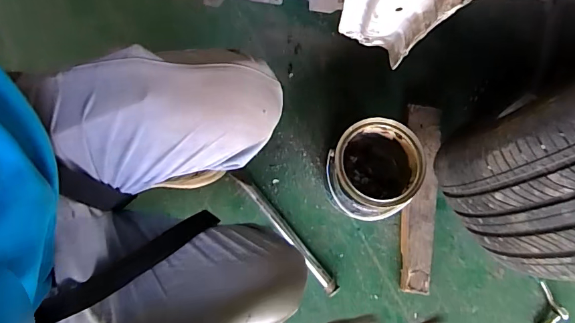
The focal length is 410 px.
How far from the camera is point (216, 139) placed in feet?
1.498

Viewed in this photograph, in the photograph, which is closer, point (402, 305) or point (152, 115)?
point (152, 115)

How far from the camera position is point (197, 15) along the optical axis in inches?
37.52

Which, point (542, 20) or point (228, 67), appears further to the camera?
point (542, 20)

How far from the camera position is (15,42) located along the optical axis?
92.0 centimetres

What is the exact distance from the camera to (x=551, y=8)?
764 millimetres

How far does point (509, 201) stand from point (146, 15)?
2.805 ft

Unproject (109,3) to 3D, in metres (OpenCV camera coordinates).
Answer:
(-0.417, -0.371, 0.958)

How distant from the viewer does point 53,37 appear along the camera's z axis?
929 mm

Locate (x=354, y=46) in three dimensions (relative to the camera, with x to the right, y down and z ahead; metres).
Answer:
(0.149, -0.258, 0.913)

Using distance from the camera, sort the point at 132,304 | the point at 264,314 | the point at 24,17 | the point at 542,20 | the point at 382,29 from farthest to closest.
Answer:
the point at 24,17 → the point at 542,20 → the point at 264,314 → the point at 132,304 → the point at 382,29

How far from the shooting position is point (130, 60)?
0.450 meters

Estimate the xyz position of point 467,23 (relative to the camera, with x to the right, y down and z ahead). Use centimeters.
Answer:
(37.4, -28.7, 85.0)

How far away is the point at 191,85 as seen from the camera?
44.1cm

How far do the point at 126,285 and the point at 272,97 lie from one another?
283 mm

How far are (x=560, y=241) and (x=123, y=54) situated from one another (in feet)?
1.722

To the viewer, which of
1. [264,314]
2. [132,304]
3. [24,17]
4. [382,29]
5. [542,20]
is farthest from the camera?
[24,17]

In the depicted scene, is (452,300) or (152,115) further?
(452,300)

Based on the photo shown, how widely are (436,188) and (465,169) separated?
0.317 meters

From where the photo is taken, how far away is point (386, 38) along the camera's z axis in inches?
17.64

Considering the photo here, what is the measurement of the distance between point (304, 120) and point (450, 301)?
46.9cm

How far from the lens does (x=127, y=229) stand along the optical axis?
0.544 meters

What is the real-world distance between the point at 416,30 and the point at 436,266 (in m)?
0.578
